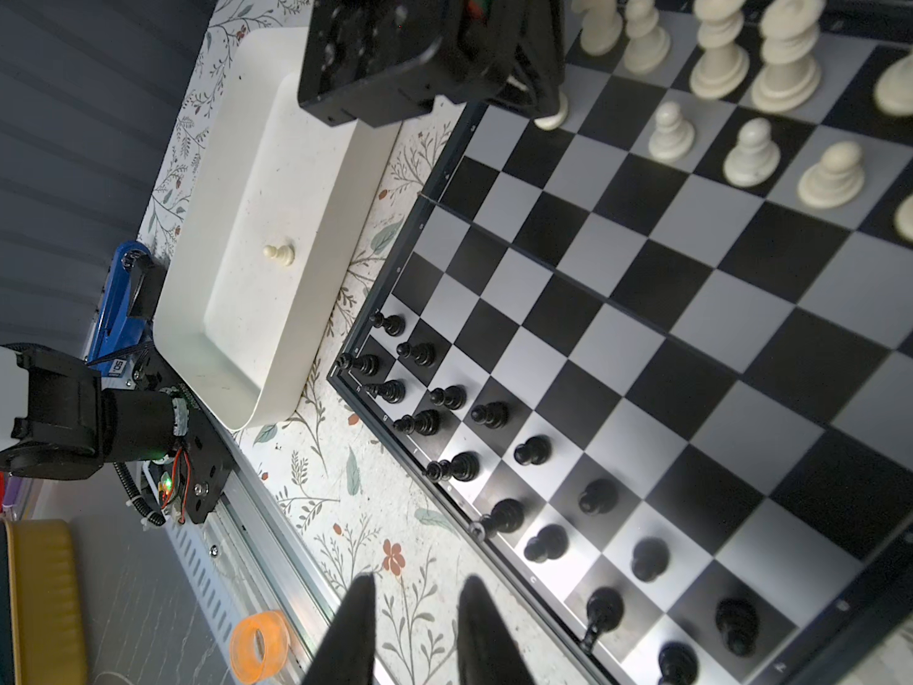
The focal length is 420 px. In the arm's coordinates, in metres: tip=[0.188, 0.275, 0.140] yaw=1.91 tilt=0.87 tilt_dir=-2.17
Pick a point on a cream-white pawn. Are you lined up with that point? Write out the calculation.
Cream-white pawn: pixel (832, 179)
Spot straight below the gripper: (555, 528)
Error right in the image ≈ 0.100 m
Error up in the image ≈ 0.109 m
Image right, in the arm's axes = (cos(yaw), sin(yaw)) = (cos(1.91), sin(1.91)) = (-0.333, 0.943)
Image up, in the arm's axes = (-sin(yaw), cos(yaw)) = (-0.943, -0.333)
Move = error right * image right + error up * image up = 0.100 * (-0.333, 0.943) + 0.109 * (-0.943, -0.333) = (-0.136, 0.058) m
New position = tip + move = (0.188, 0.275) + (-0.136, 0.058) = (0.052, 0.333) m
Distance to move = sqrt((-0.136)^2 + 0.058^2) = 0.148 m
Lined up (within 0.02 m)? 0.148 >= 0.02, so no
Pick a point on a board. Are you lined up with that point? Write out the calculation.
Board: pixel (774, 367)
Spot straight below the gripper: (555, 528)
Error right in the image ≈ 0.081 m
Error up in the image ≈ 0.057 m
Image right, in the arm's axes = (cos(yaw), sin(yaw)) = (cos(1.91), sin(1.91)) = (-0.333, 0.943)
Image up, in the arm's axes = (-sin(yaw), cos(yaw)) = (-0.943, -0.333)
Move = error right * image right + error up * image up = 0.081 * (-0.333, 0.943) + 0.057 * (-0.943, -0.333) = (-0.081, 0.057) m
New position = tip + move = (0.188, 0.275) + (-0.081, 0.057) = (0.107, 0.332) m
Distance to move = sqrt((-0.081)^2 + 0.057^2) = 0.099 m
Lined up (within 0.02 m)? 0.099 >= 0.02, so no
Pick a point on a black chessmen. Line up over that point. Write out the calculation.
Black chessmen: pixel (531, 452)
Spot straight below the gripper: (555, 528)
Error right in the image ≈ -0.006 m
Error up in the image ≈ 0.030 m
Image right, in the arm's axes = (cos(yaw), sin(yaw)) = (cos(1.91), sin(1.91)) = (-0.333, 0.943)
Image up, in the arm's axes = (-sin(yaw), cos(yaw)) = (-0.943, -0.333)
Move = error right * image right + error up * image up = -0.006 * (-0.333, 0.943) + 0.030 * (-0.943, -0.333) = (-0.026, -0.016) m
New position = tip + move = (0.188, 0.275) + (-0.026, -0.016) = (0.162, 0.259) m
Distance to move = sqrt((-0.026)^2 + (-0.016)^2) = 0.031 m
Lined up to begin with (within 0.02 m)? 0.031 >= 0.02, so no
